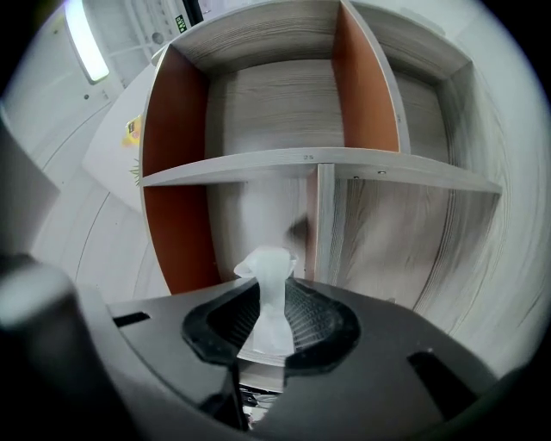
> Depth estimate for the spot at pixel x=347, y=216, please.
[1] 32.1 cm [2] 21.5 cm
2
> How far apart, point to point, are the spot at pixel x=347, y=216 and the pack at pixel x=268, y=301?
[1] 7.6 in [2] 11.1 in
1
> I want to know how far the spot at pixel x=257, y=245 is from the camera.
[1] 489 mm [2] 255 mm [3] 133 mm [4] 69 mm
2
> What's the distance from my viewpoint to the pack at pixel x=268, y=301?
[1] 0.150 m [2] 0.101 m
2
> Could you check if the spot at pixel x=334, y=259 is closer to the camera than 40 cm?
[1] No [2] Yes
2
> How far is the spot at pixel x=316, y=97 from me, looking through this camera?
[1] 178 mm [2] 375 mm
1
